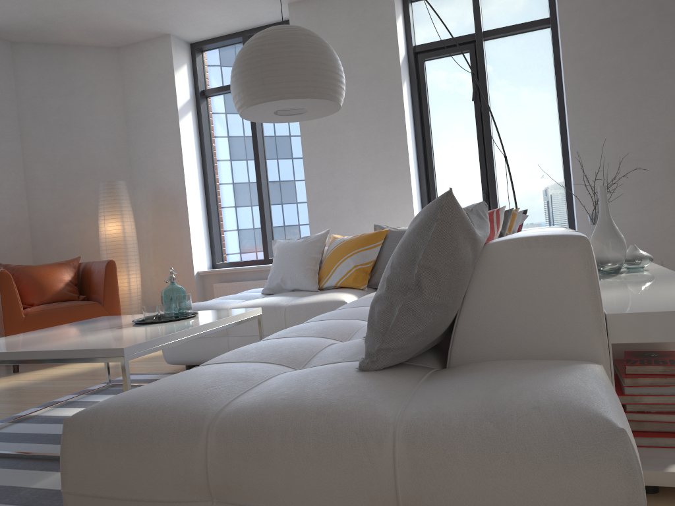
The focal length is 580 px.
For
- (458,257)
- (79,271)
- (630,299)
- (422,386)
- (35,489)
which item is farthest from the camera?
(79,271)

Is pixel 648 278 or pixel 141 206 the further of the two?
pixel 141 206

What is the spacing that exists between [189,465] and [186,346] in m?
2.63

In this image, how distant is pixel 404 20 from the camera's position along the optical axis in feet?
17.7

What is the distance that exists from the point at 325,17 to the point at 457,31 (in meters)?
1.21

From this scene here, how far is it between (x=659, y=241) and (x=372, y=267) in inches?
89.0

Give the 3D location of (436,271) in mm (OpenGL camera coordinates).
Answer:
(234, -43, -1386)

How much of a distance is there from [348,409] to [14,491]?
1481 millimetres

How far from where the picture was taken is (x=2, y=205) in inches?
214

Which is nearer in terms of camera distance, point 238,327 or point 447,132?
point 238,327

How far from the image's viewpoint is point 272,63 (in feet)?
9.10

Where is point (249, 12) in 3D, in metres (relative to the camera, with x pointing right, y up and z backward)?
(-0.83, 2.27, -5.51)

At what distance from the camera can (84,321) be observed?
11.0ft

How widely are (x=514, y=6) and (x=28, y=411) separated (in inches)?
192

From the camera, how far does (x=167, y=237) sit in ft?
19.7

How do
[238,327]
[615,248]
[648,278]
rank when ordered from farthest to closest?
[238,327], [615,248], [648,278]

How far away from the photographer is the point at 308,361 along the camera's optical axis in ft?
5.78

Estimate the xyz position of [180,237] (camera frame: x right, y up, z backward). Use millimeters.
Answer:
(-1597, 157, -5939)

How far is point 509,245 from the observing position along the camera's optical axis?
4.91 ft

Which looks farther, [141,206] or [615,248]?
[141,206]

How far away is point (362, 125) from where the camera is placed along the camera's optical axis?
522 centimetres

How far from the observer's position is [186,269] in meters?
5.93

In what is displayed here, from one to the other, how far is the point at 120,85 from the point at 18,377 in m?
3.23
